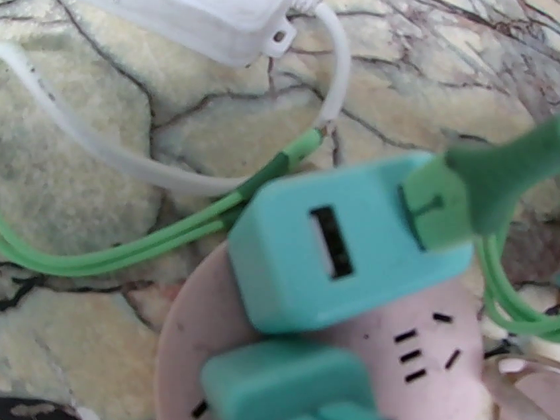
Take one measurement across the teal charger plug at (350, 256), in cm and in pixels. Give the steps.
Actual span ≈ 2.6 cm
Opposite edges: (321, 172), (369, 310)
Span in the image = sqrt((369 - 321)^2 + (310 - 172)^2) = 146 px
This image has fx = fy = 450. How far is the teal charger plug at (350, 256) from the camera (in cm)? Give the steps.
Depth = focal length * actual span / span in the image = 450 * 2.6 / 146 = 8.0 cm
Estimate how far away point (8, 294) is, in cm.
12.3
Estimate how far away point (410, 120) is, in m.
0.169
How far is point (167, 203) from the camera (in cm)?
14.1
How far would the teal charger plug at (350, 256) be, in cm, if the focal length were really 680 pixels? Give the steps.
Depth = focal length * actual span / span in the image = 680 * 2.6 / 146 = 12.1 cm
